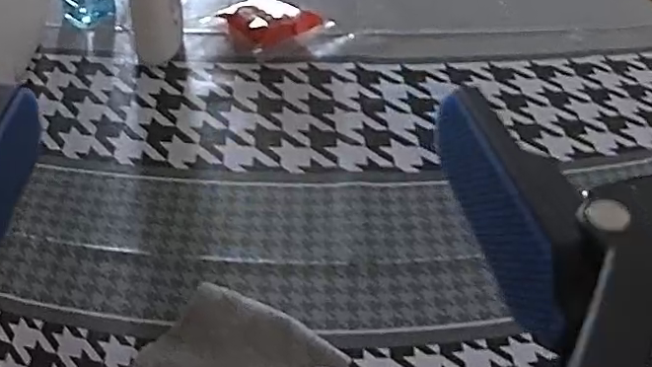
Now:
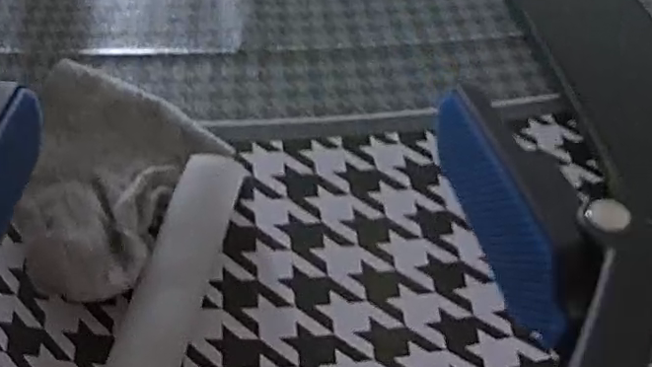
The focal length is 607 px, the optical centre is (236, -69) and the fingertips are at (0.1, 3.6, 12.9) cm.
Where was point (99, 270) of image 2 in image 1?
out of view
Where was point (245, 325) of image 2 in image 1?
out of view
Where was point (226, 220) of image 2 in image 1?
out of view
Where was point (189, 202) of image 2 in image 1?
out of view
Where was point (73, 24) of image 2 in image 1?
[195, 227]
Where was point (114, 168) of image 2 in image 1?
out of view
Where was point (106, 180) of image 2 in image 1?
out of view
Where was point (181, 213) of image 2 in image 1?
out of view
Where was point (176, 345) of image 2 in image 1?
out of view
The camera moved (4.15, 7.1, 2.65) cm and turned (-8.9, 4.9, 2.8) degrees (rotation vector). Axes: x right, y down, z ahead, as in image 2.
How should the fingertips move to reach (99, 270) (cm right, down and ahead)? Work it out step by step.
Same point in image 1: out of view, so can't triangulate
Estimated depth: about 17.0 cm
Right of the camera: about -4.4 cm
Down from the camera: about 10.9 cm
From the fingertips = (right, down, depth) - fingertips = (-4.4, 10.9, 17.0) - (0.1, 3.6, 12.9) = (-4.5, 7.3, 4.1) cm
If I closed now, would that point be between the fingertips? no
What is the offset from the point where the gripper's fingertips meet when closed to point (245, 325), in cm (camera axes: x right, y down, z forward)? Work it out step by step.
Same point in image 1: out of view, so can't triangulate
Estimated depth: about 17.1 cm
Right of the camera: about 0.3 cm
Down from the camera: about 13.1 cm
From the fingertips = (right, down, depth) - fingertips = (0.3, 13.1, 17.1) - (0.1, 3.6, 12.9) = (0.2, 9.5, 4.2) cm
If I closed now, would that point be between the fingertips? no
